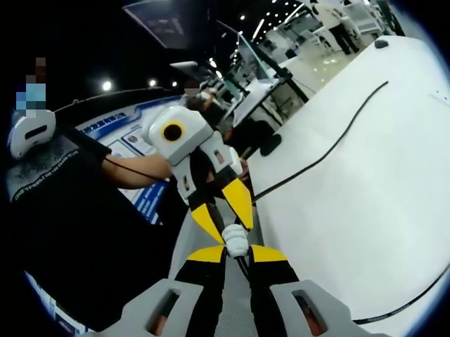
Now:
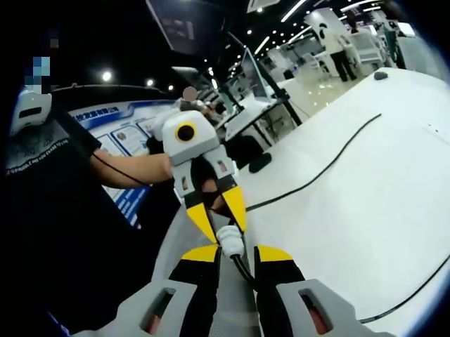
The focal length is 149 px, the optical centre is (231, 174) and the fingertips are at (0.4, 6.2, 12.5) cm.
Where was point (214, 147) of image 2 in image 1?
[206, 138]
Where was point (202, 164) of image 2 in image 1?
[201, 157]
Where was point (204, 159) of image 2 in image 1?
[202, 152]
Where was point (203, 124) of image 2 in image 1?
[190, 119]
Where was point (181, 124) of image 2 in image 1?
[166, 124]
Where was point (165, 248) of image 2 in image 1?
[180, 244]
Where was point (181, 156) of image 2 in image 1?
[175, 156]
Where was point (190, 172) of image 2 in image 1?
[190, 169]
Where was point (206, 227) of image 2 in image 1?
[211, 228]
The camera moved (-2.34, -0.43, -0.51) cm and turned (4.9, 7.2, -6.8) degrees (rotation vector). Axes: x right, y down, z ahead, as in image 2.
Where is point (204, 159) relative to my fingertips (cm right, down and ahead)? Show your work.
Match in image 1: (202, 152)
Lens distortion: small
With the camera's turn undone = (202, 152) rotated by (-4.9, -7.2, 6.8) degrees = (185, 160)
Disparity in x = 185 - 204 = -19 px
Pixels from centre = 185 - 231 = -46 px
Depth = (focal length · move right - pixels from centre · move ahead) / disparity = (149 · (-2.34) - (-46) · (-0.51)) / (-19) = (-348.66 - 23.46) / (-19) = -372.12 / (-19) = 19.6 cm
Right of the camera = (x - centre x) · depth / focal length = (204 - 231) · 19.6 / 149 = -3.6 cm
Down from the camera = (y - centre y) · depth / focal length = (159 - 174) · 19.6 / 149 = -2.0 cm
From the fingertips = (right, down, depth) - fingertips = (-3.6, -2.0, 19.6) - (0.4, 6.2, 12.5) = (-4.0, -8.2, 7.1) cm
Between the fingers? no
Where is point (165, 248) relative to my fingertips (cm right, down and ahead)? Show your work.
Match in image 1: (180, 244)
Lens distortion: too large to triangulate
Depth ≈ 26.1 cm
Right of the camera ≈ -13.7 cm
Down from the camera ≈ 15.4 cm
From the fingertips = (right, down, depth) - fingertips = (-13.7, 15.4, 26.1) - (0.4, 6.2, 12.5) = (-14.1, 9.2, 13.6) cm
Between the fingers? no
